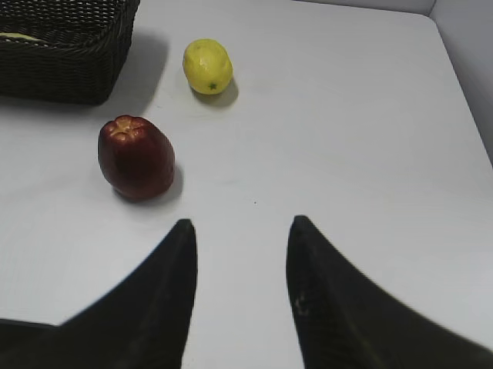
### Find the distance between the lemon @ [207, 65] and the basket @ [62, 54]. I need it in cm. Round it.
About 14 centimeters apart.

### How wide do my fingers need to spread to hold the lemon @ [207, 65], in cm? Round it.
Around 5 centimeters across.

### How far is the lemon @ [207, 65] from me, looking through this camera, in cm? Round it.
That's 41 centimeters.

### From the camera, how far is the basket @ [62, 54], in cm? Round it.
37 centimeters.

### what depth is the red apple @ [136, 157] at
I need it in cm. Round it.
Close to 32 centimeters.

